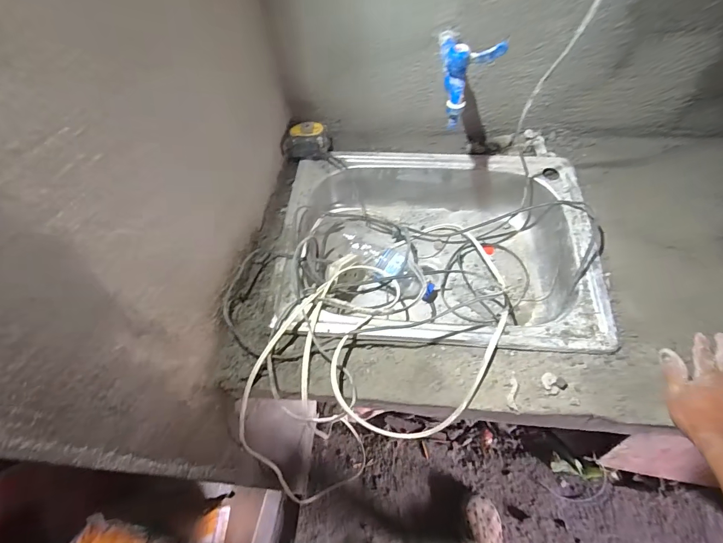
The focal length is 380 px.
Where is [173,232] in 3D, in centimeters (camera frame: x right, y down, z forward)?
(-20.6, -4.2, 41.8)

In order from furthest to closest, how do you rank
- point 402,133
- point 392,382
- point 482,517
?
point 482,517 → point 402,133 → point 392,382

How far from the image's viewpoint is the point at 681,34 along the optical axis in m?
0.585

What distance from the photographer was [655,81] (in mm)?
653

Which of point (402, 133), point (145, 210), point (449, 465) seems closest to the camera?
point (145, 210)

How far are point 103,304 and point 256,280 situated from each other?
0.310 metres

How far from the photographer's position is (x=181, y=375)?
45.9cm

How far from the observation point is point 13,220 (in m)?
0.247

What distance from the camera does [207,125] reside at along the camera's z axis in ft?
1.507

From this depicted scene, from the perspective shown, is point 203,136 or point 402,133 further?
point 402,133

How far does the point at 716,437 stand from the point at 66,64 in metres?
0.739

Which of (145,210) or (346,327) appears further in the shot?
(346,327)

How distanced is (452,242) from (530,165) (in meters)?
0.212

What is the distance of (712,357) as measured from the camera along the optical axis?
51.9 cm

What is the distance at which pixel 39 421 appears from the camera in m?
0.280

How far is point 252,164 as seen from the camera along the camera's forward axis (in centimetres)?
62.1

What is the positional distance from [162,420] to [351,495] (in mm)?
1027

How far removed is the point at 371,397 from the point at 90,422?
330mm

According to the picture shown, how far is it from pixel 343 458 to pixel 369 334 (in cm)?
93.2

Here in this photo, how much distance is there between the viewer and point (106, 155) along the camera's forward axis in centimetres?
32.0

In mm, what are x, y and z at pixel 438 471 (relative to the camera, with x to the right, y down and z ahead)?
(258, 666, 1273)

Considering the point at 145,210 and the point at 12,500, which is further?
the point at 12,500

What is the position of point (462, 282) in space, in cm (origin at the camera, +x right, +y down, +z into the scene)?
(20.2, 2.1, 76.3)
